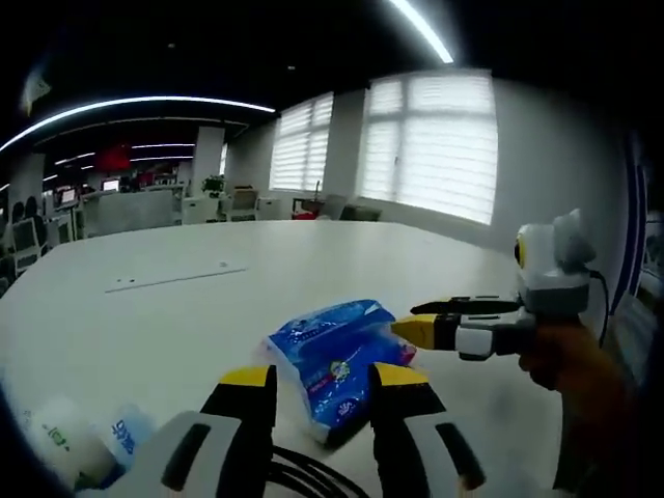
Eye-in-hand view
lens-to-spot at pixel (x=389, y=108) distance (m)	2.13
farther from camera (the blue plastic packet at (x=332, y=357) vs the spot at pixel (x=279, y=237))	spot at pixel (x=279, y=237)
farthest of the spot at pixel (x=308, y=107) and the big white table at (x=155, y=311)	spot at pixel (x=308, y=107)
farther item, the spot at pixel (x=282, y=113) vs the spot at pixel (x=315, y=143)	spot at pixel (x=282, y=113)
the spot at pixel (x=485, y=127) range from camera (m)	1.39
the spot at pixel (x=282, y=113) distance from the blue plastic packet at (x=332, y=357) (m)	5.07
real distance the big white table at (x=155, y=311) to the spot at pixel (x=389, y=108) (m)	2.92
